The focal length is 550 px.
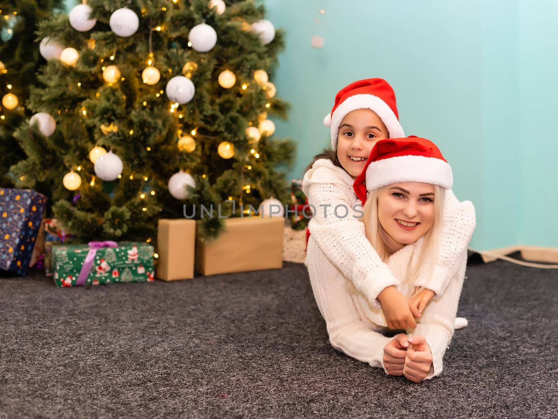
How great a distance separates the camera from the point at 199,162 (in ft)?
7.34

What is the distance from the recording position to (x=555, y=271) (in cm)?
235

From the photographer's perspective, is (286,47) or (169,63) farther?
(286,47)

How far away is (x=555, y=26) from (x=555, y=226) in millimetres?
908

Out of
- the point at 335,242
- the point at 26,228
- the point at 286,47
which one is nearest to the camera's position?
the point at 335,242

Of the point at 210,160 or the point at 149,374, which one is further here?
the point at 210,160

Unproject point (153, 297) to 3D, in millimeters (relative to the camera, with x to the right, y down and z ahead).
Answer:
(-414, 290, 1819)

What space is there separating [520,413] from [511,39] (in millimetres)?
2007

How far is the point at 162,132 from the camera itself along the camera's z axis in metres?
2.11

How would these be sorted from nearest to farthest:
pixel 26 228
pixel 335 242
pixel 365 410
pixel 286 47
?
pixel 365 410, pixel 335 242, pixel 26 228, pixel 286 47

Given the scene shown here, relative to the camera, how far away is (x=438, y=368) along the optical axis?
1165 mm

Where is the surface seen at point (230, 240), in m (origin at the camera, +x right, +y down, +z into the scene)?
(-0.20, 0.13, 2.23)

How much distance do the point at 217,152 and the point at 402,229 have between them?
50.9 inches

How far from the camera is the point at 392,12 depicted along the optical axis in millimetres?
2512

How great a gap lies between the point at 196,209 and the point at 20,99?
1002mm

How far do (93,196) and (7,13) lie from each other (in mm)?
983

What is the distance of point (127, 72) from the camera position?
214 centimetres

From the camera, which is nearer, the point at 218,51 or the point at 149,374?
the point at 149,374

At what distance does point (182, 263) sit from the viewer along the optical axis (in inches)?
83.0

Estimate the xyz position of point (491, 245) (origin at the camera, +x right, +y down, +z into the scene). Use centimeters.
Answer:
(98, 17, 258)

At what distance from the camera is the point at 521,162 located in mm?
2651

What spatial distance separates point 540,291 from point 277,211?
1.06m

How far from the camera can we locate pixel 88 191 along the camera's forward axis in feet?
7.04
